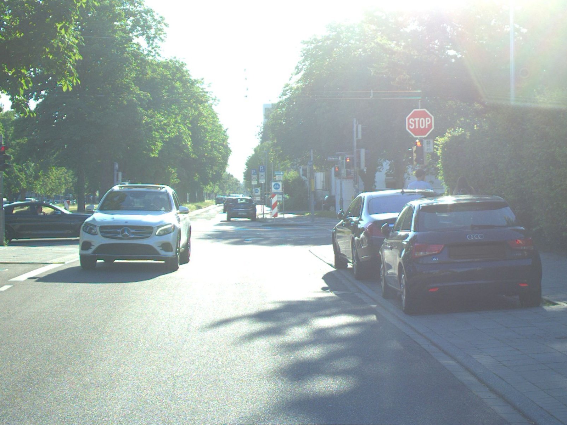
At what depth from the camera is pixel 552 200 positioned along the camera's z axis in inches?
961

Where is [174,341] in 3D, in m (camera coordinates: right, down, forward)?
(-1.11, 1.32, 12.45)

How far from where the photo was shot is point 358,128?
62.9 m

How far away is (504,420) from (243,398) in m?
1.96

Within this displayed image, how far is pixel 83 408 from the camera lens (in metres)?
8.77

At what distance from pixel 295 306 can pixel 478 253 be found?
2.99 m

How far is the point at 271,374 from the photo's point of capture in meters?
10.2

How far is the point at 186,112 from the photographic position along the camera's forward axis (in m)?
79.1

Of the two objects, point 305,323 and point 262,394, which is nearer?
point 262,394

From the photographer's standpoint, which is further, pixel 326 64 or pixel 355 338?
pixel 326 64

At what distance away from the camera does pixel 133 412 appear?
27.9 feet

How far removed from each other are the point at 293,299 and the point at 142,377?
7711mm

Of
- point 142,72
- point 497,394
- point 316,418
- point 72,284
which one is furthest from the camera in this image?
point 142,72

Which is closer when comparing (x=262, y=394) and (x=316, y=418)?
(x=316, y=418)

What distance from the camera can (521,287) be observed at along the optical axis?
14.3 metres

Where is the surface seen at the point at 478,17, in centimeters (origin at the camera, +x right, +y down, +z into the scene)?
(535, -532, 3328)

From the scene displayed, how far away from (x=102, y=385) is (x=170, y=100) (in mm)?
65959

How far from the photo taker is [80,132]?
6452cm

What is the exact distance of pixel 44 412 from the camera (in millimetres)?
8466

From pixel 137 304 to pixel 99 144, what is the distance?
161 feet

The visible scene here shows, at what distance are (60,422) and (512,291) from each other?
739 centimetres

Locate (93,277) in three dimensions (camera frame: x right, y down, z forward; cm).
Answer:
(-336, 114, 2148)

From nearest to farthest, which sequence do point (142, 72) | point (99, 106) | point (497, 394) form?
point (497, 394) → point (99, 106) → point (142, 72)
